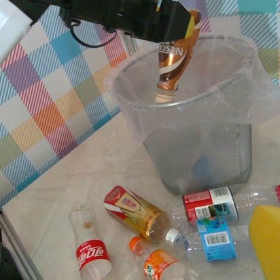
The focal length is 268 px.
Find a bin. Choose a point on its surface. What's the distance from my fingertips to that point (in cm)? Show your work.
Where the fingertips would meet: at (115, 221), depth ≈ 9.3 cm
Bin: at (195, 140), depth ≈ 46.0 cm
Forward = object depth - fingertip depth = 46.0 - 9.3 = 36.7 cm
Right of the fingertips ≈ 14.5 cm
Down from the fingertips ≈ 0.0 cm
Distance = √(forward² + right² + down²) = √(36.7² + 14.5² + 0.0²) = 39.5 cm
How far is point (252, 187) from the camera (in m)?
0.51
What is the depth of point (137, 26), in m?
0.40
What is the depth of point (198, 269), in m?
0.47
